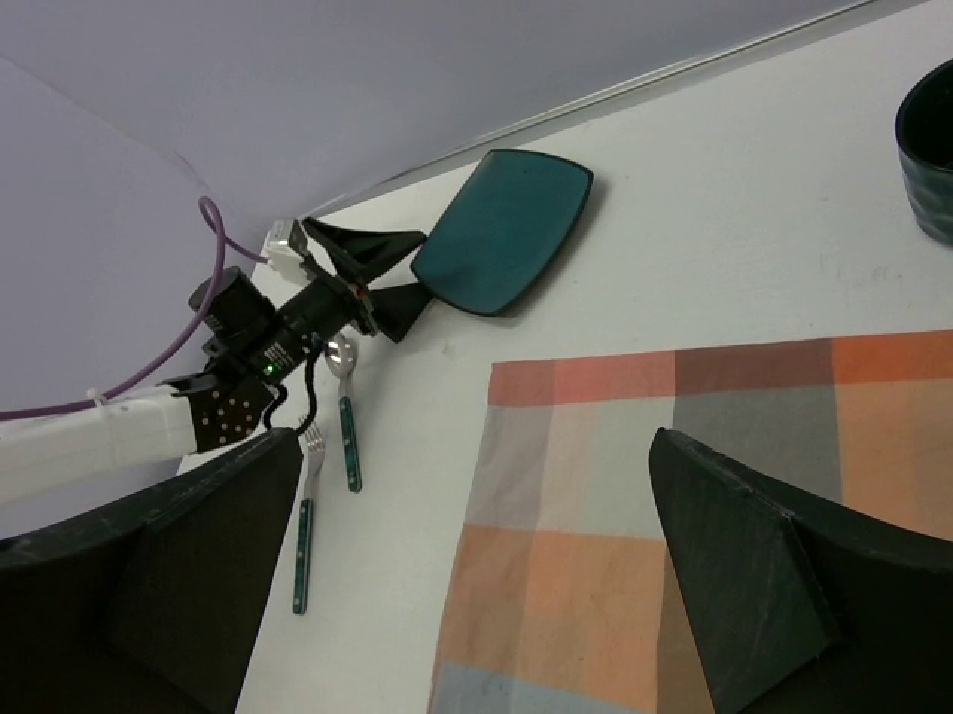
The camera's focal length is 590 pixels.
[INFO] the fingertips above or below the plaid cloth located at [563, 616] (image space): above
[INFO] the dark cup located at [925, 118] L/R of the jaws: right
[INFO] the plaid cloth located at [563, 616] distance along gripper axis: 4.8 cm
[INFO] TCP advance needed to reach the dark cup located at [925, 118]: 24.9 cm
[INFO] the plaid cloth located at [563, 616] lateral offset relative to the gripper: 6.4 cm right
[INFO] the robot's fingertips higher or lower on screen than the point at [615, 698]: higher
